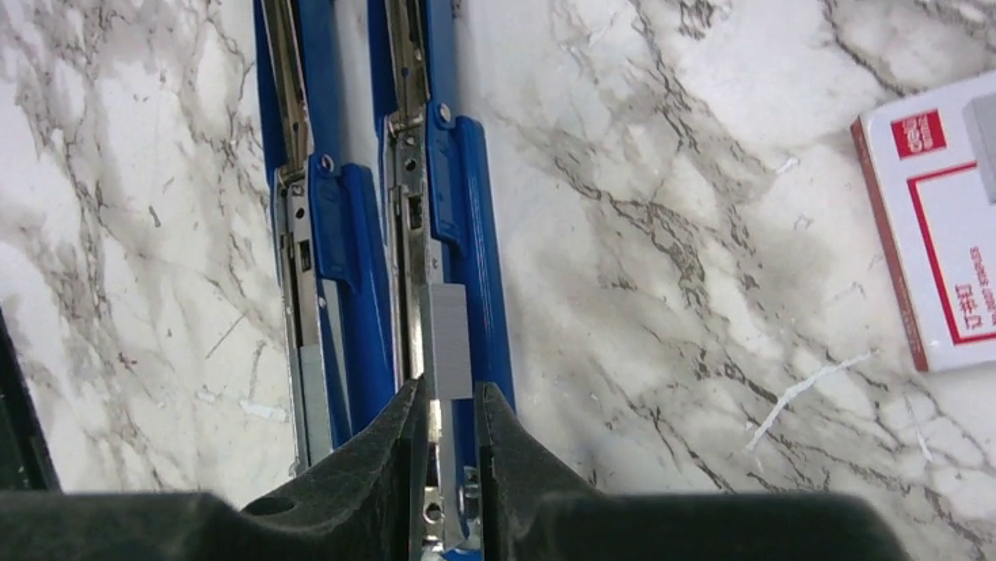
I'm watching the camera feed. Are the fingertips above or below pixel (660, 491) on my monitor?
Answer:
The fingertips appear above pixel (660, 491) in the photo.
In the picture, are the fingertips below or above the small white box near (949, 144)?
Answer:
The fingertips appear below the small white box near (949, 144) in the picture.
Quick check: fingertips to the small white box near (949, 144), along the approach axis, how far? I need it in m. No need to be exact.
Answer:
I'd say 0.04 metres.
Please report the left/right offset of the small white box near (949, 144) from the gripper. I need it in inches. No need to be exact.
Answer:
Roughly 5 inches right for the small white box near (949, 144).
